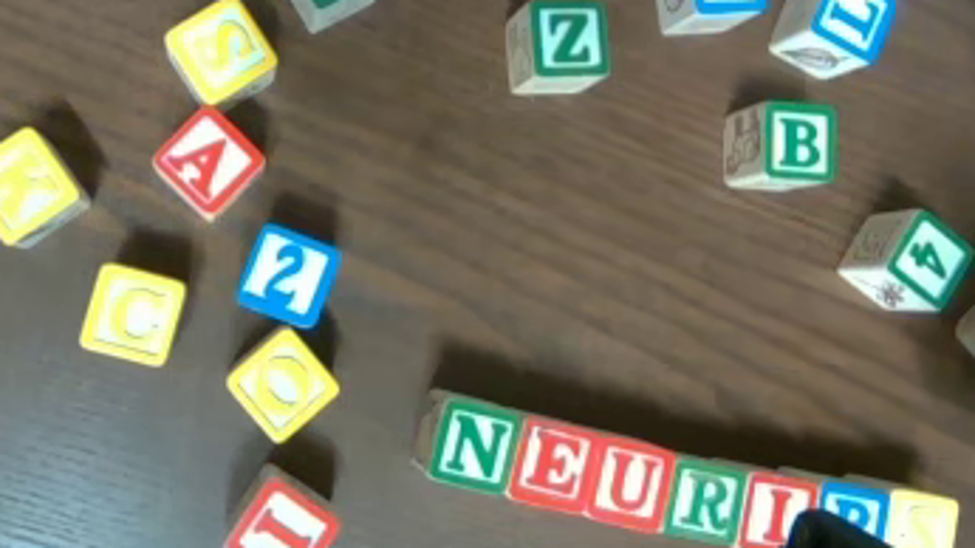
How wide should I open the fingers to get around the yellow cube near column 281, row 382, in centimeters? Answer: approx. 2.9 cm
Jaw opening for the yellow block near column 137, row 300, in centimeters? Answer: approx. 3.0 cm
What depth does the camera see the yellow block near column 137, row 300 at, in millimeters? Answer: approx. 314 mm
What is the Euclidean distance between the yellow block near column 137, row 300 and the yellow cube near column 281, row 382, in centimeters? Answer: approx. 5.7 cm
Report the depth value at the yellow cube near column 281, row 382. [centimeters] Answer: approx. 32.0 cm
